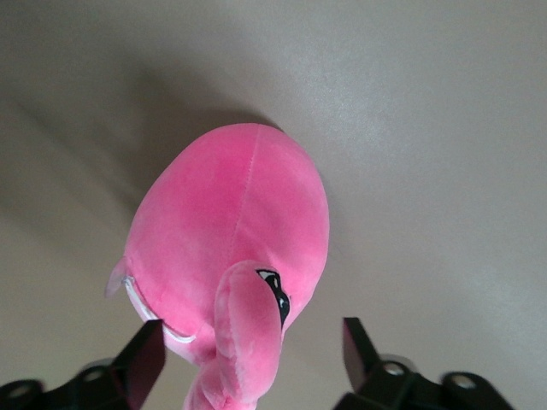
Please give distance of pixel (493, 114) from pixel (302, 317). [centimetres] Leave out the unit. Answer: 28.2
So how far is pixel (314, 92) from pixel (497, 221), in centimetres? Leave out the unit. Answer: 23.2
What is the direct line distance between pixel (138, 137) and pixel (267, 117), in centimetres? Leave out the unit. Answer: 11.7
At what distance from the camera does pixel (138, 137) appear, in centimetres? Leave out the unit. Answer: 29.6
Between pixel (267, 117) and pixel (497, 221), which is at greater depth? Answer: pixel (497, 221)
With pixel (314, 92) as zero, what's the depth of pixel (302, 317), in centimetres? Leave out the unit. Answer: 9.4
